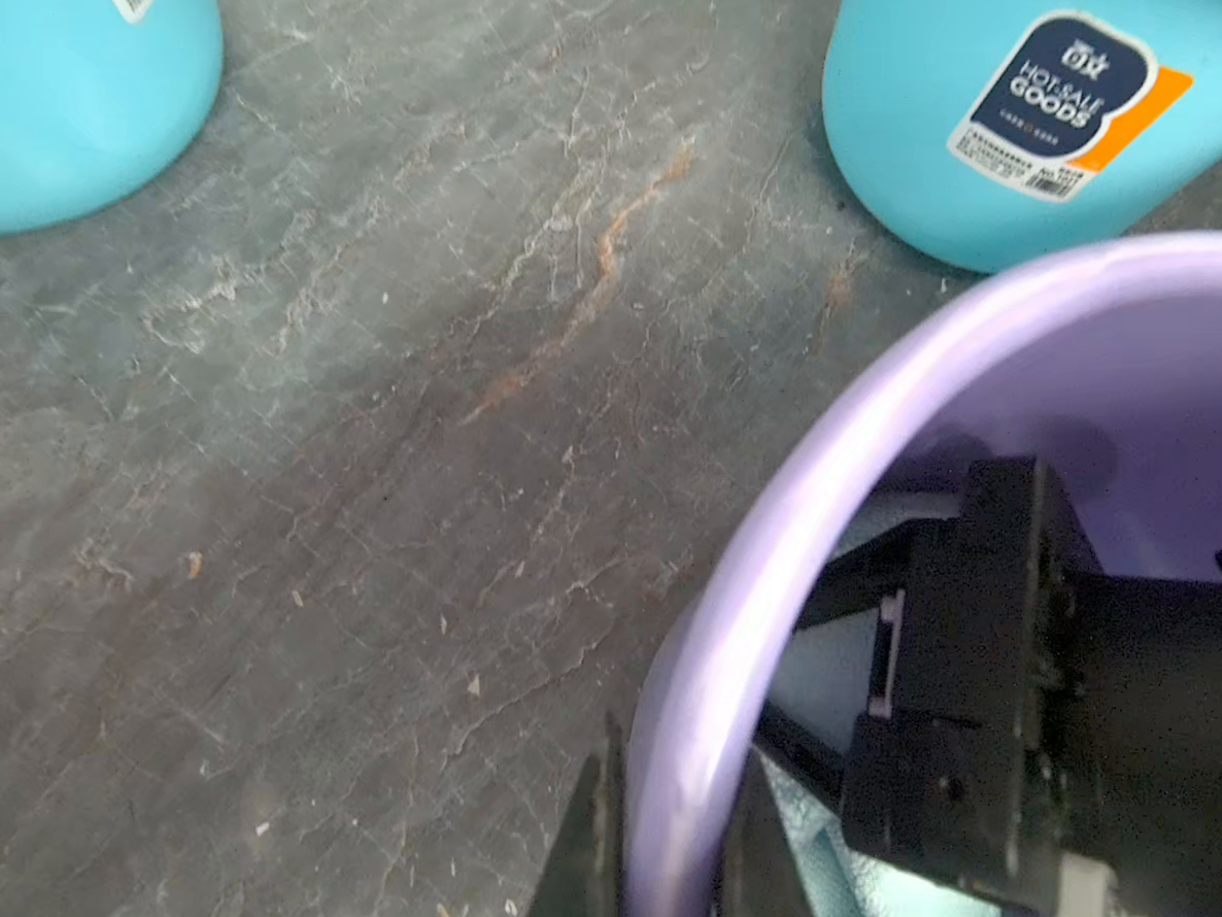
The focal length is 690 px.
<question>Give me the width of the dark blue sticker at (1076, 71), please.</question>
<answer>3.7 cm</answer>
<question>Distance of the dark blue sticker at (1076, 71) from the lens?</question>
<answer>22.8 cm</answer>
